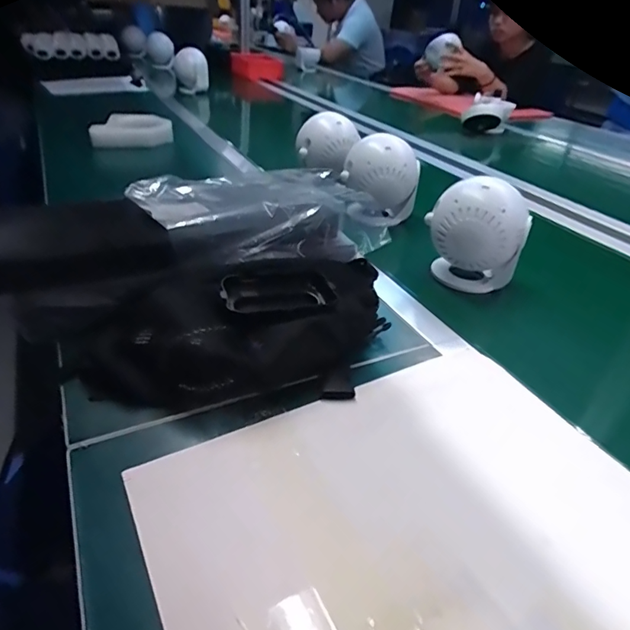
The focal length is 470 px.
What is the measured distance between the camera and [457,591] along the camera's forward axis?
0.28m

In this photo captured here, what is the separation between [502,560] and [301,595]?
5.11 inches

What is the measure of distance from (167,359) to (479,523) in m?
0.27

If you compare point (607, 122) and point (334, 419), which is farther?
point (607, 122)

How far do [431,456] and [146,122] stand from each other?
3.155ft

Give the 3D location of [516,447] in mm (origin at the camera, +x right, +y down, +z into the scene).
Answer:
(165, 109, 382)

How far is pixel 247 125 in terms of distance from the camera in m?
2.06

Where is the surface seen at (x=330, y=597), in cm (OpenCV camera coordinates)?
(0.9, 17.1, 28.2)

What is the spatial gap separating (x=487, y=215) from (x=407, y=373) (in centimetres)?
22.2

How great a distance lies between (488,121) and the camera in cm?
128.4

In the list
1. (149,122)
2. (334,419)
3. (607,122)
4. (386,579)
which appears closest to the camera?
(386,579)

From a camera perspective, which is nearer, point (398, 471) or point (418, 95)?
point (398, 471)

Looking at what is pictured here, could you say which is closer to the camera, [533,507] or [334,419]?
[533,507]

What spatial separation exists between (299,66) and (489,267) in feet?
6.05

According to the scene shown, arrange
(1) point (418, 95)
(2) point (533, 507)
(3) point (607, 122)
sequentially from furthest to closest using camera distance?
1. (3) point (607, 122)
2. (1) point (418, 95)
3. (2) point (533, 507)

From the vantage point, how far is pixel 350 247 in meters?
0.56

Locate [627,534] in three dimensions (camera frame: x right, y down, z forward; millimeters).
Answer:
(220, 155, 329)

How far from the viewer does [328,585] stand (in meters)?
0.29

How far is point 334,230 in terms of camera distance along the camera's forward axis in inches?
20.90

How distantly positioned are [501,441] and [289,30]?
8.272 ft

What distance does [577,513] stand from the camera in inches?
13.34

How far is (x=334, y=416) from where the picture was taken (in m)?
0.40

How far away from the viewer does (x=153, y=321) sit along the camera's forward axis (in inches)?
16.36
